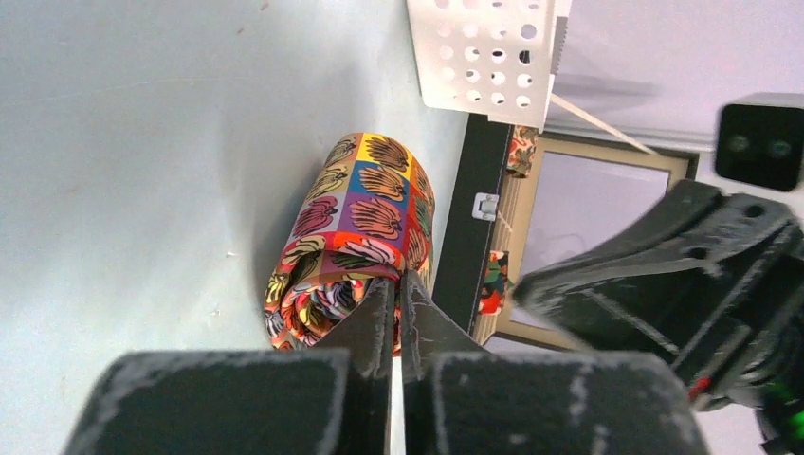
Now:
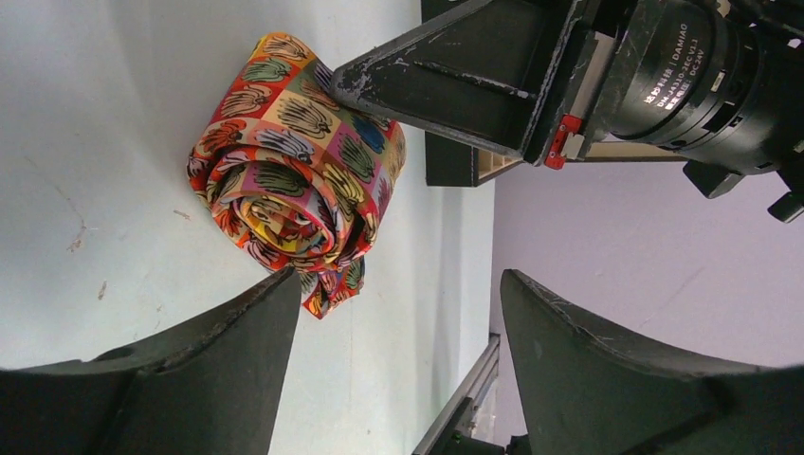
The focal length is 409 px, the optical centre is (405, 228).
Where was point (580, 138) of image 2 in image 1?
moved
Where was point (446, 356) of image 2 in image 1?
out of view
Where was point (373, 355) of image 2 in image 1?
out of view
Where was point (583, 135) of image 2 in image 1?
moved
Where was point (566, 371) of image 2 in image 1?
on the gripper
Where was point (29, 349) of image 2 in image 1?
out of view
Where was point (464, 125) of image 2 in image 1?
moved
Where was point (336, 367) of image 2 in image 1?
out of view
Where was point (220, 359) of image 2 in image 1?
on the gripper
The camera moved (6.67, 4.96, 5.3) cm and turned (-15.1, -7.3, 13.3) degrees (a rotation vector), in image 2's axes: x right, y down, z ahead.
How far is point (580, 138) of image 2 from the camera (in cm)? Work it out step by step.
Match in image 1: it moved, so can't triangulate
Depth ≈ 15.0 cm
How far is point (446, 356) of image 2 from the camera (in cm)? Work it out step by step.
Match in image 1: out of view, so can't triangulate
Depth ≈ 48.0 cm
